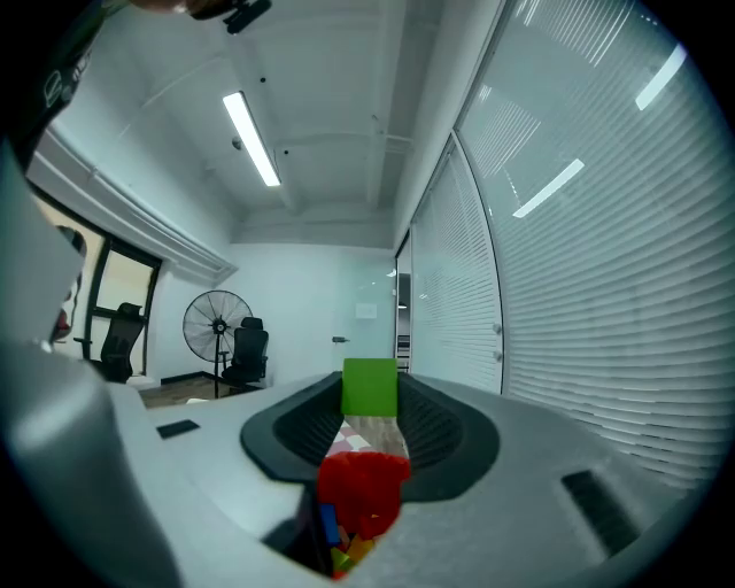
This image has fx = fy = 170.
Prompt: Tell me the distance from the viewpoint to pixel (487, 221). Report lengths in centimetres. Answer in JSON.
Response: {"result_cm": 63}

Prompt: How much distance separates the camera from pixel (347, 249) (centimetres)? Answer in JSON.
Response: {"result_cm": 275}

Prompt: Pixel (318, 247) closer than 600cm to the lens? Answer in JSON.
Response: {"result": true}

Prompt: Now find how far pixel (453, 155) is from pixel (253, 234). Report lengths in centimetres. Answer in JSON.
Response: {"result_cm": 335}

